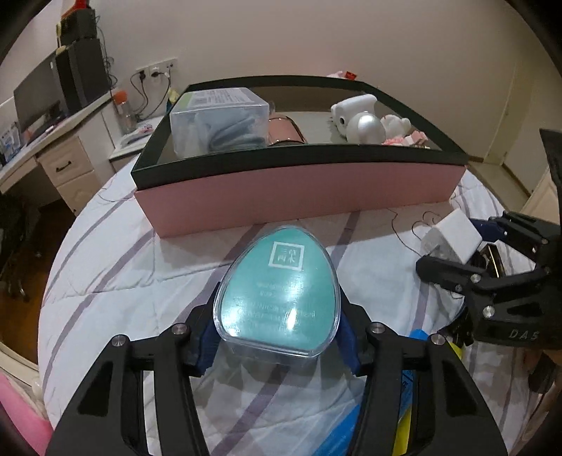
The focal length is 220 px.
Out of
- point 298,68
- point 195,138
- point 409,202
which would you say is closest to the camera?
point 195,138

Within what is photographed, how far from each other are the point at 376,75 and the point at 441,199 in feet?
4.725

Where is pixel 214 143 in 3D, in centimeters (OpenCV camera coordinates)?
(-3.6, -5.1, 11.6)

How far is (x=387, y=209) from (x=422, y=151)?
0.058m

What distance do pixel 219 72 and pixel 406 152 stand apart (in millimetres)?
1214

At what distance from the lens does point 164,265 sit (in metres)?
0.129

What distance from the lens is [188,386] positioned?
0.169 feet

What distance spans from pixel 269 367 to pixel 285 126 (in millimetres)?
169

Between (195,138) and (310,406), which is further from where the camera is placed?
(195,138)

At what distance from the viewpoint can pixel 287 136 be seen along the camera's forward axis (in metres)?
0.154

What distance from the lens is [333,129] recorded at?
0.250 meters

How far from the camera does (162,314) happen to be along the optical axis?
0.352ft

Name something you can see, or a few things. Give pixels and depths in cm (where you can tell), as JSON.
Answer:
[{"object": "striped quilted bed cover", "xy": [116, 277], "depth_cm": 11.9}, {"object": "teal egg-shaped clear plastic case", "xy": [281, 295]}]

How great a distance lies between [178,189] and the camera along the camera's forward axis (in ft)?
0.386

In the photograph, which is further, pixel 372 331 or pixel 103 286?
pixel 103 286

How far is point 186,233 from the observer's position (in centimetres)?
14.6

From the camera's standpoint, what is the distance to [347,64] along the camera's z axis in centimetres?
99.4

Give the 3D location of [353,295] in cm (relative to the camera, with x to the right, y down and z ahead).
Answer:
(4.6, 3.8, 11.8)
